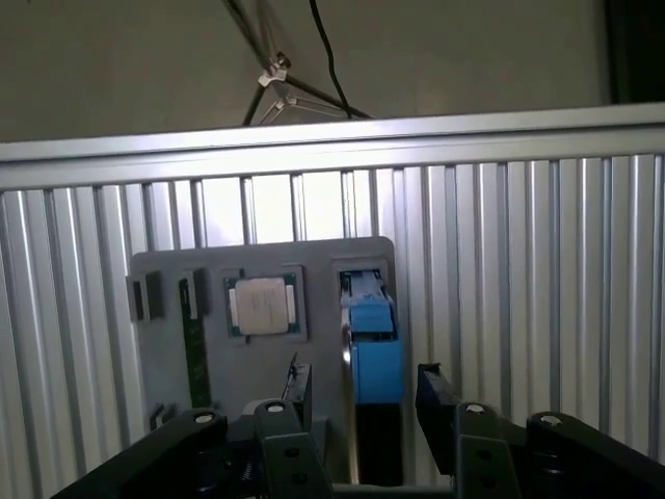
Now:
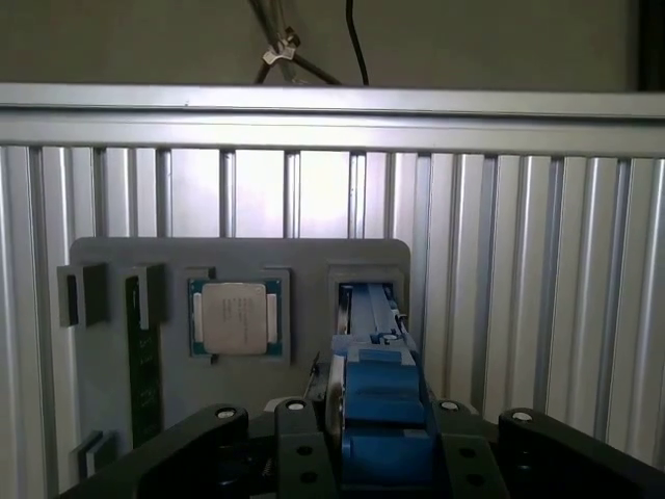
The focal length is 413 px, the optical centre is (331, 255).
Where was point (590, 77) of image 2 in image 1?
[563, 71]
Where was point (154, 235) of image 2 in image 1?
[193, 246]
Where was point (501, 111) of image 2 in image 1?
[456, 130]
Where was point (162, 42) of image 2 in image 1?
[162, 69]
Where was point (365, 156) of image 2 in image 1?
[352, 173]
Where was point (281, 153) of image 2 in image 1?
[287, 176]
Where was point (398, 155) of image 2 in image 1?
[378, 171]
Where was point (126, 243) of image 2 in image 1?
[172, 255]
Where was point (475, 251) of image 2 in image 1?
[444, 240]
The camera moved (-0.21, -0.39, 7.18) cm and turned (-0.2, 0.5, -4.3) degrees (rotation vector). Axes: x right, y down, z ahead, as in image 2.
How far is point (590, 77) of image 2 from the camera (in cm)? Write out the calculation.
Same point in image 1: (563, 71)
Lens distortion: small
Without the rotation = (563, 71) rotated by (0.2, -0.5, 4.3) degrees = (572, 88)
Shift in x = 572 - 590 = -18 px
Pixels from centre = 572 - 331 = 241 px
Depth = (focal length * move right - pixels from centre * move ahead) / shift = (413 * (-0.21) - 241 * 7.18) / (-18) = (-86.73 - 1730.38) / (-18) = -1817.11 / (-18) = 101.0 cm
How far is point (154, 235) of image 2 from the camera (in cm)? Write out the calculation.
Same point in image 1: (193, 246)
Lens distortion: small
Without the rotation = (193, 246) rotated by (0.2, -0.5, 4.3) degrees = (190, 234)
Shift in x = 190 - 154 = 36 px
Pixels from centre = 190 - 331 = -141 px
Depth = (focal length * move right - pixels from centre * move ahead) / shift = (413 * (-0.21) - (-141) * 7.18) / 36 = (-86.73 - (-1012.38)) / 36 = 925.65 / 36 = 25.7 cm
